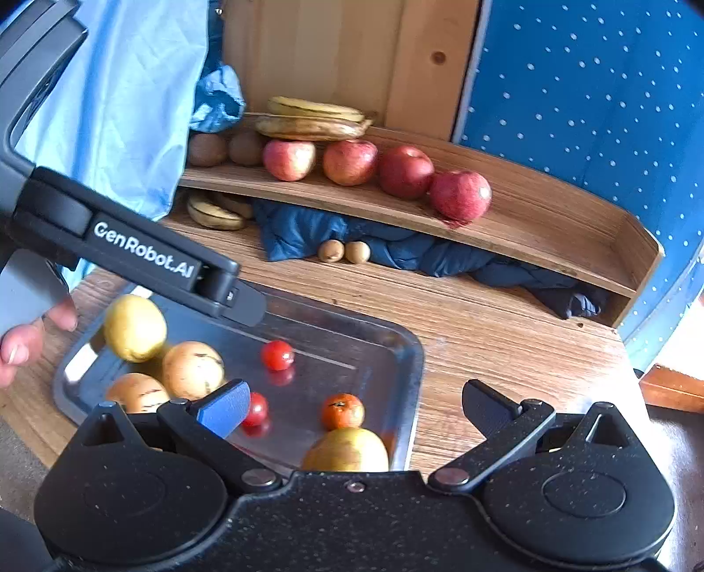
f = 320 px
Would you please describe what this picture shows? A black gripper is in front of a wooden table holding a metal tray of assorted fruit, with more fruit on a low shelf behind it and a hand holding another device at the left.
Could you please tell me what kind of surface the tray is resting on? The tray is resting on a wooden tabletop.
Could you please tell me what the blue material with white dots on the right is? A blue curtain or cloth
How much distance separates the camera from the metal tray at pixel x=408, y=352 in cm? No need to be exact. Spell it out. twenty-nine centimetres
